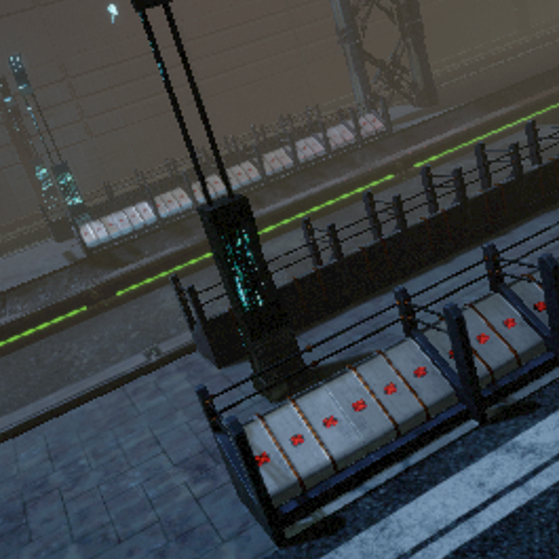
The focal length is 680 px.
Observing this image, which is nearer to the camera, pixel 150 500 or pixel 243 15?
pixel 150 500

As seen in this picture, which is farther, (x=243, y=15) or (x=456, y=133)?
(x=243, y=15)

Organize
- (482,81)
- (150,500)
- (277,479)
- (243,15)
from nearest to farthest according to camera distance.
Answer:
(277,479)
(150,500)
(482,81)
(243,15)

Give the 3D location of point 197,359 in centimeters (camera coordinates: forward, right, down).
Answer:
(1021, -124, 124)

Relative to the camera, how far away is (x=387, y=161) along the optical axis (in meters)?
20.8

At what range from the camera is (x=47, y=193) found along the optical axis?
28.0 metres

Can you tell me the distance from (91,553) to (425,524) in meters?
3.30

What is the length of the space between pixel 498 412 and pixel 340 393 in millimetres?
1580

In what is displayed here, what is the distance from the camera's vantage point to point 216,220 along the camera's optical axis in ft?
24.6

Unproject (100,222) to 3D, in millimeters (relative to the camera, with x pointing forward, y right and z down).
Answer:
(20202, -5286, -1623)

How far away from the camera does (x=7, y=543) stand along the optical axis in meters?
7.18

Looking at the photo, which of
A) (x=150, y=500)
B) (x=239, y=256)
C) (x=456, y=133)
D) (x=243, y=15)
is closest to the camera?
(x=150, y=500)

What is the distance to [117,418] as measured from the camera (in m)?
9.18

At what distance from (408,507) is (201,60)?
32060mm

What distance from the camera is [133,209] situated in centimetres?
2052

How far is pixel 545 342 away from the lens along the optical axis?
707 cm

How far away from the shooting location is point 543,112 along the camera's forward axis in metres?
22.9

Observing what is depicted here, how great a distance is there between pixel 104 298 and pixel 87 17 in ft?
63.5

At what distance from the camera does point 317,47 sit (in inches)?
1452

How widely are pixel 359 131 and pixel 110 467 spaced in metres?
16.7

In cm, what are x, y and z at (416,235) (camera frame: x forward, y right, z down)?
(1069, 218, -67)

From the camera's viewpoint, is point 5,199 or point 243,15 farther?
point 243,15

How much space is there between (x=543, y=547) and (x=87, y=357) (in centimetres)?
1186
